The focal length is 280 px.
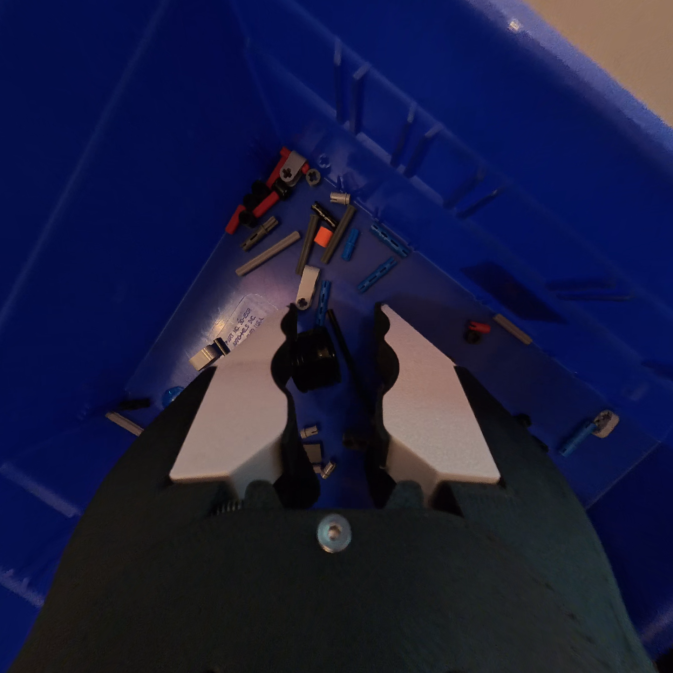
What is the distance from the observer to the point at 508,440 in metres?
0.07

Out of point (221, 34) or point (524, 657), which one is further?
point (221, 34)

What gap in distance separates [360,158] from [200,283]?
10.5 centimetres

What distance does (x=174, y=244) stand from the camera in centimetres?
12.5

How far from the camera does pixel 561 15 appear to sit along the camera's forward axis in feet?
0.43

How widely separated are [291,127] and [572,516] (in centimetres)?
15.5

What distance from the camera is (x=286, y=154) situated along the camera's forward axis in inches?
5.41

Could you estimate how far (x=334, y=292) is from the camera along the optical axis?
0.15m

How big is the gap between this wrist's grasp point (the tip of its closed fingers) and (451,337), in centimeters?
6.5

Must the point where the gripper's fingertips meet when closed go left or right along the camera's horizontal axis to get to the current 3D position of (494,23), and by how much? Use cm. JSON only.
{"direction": "right", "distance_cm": 2.6}

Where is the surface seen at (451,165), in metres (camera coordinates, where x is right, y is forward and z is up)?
(0.033, 0.080, 0.049)

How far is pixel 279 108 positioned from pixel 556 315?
0.14 meters

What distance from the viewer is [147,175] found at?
9.4 centimetres

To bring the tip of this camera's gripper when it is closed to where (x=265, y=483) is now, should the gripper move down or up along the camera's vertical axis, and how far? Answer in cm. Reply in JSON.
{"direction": "down", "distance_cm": 4.6}

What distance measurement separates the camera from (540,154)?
6.1 centimetres

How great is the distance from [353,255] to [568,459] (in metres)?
0.17

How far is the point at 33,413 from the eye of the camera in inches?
4.64

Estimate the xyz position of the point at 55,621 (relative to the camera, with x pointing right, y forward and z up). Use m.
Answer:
(-0.043, 0.043, -0.043)

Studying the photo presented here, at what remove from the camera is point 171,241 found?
122 millimetres

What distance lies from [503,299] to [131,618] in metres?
0.15

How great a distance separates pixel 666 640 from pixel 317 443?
173 mm

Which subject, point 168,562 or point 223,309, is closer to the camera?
point 168,562

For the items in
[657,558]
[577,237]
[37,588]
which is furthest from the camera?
[657,558]

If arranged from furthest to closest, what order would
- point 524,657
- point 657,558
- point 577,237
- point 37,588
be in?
point 657,558 > point 37,588 > point 577,237 > point 524,657

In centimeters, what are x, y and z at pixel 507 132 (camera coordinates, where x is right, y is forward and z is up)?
(3.7, 6.2, 4.4)

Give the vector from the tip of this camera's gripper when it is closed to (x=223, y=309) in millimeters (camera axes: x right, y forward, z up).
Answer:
(-63, 6, 0)

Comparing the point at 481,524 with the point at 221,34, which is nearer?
the point at 481,524
